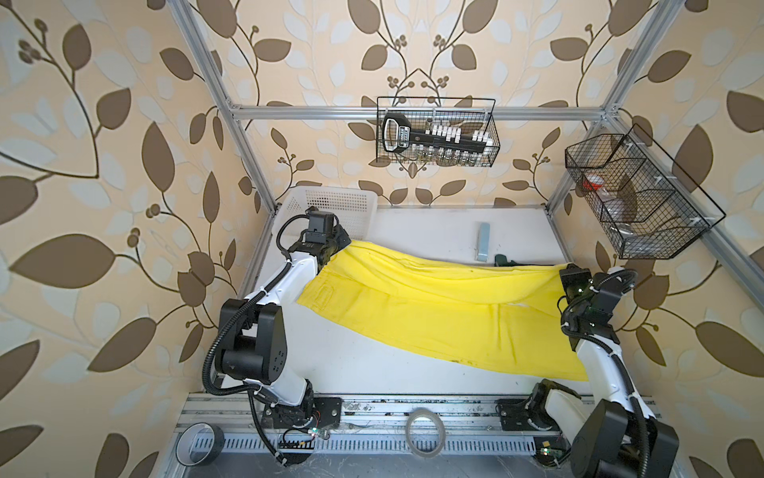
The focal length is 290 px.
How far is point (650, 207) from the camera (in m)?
0.74
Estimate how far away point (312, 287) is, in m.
0.99
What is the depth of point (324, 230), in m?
0.71
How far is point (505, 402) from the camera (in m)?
0.77
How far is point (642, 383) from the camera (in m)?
0.82
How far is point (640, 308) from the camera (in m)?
0.83
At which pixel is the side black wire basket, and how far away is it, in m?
(646, 206), 0.749 m
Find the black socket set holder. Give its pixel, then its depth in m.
(398, 134), 0.864 m
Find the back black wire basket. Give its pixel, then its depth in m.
(414, 131), 0.851 m
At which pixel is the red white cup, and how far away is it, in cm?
(592, 182), 82.5 cm
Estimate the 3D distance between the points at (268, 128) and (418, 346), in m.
0.86
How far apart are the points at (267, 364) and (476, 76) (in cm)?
89.8
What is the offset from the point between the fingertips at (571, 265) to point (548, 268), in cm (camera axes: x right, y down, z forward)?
-4.8, 1.2, 3.1
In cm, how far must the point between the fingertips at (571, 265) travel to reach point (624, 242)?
18.6
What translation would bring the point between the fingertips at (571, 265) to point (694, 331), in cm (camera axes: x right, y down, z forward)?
19.6, 13.8, -14.6
